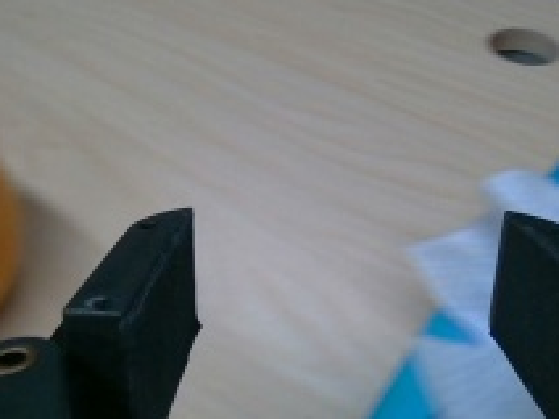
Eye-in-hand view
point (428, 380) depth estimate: 6 in
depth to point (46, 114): 14 in
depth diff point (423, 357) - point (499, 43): -9 in
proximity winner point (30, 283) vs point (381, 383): point (381, 383)
